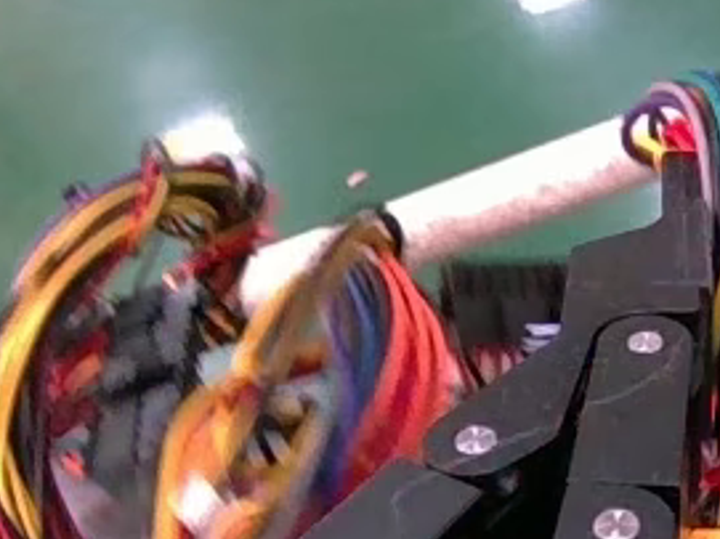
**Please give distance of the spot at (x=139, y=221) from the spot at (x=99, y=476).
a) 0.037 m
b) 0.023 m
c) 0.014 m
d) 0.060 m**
d

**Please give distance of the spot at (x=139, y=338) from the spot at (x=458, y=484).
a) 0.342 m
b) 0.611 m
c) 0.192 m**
c

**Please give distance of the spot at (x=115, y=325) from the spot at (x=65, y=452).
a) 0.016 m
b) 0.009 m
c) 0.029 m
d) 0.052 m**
c

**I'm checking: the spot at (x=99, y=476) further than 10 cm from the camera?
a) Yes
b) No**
a

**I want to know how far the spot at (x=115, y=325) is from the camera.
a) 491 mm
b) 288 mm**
b

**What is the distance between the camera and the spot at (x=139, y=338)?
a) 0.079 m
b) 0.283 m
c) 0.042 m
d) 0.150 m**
b

